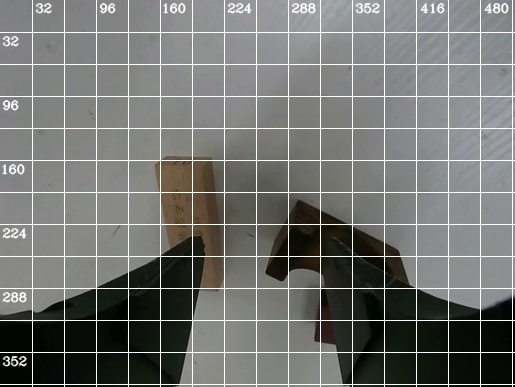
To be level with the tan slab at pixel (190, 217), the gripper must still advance 2 cm.
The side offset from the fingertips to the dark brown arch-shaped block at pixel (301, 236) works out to 2 cm to the right.
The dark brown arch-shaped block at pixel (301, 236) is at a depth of 15 cm.
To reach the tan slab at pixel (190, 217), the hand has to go left.
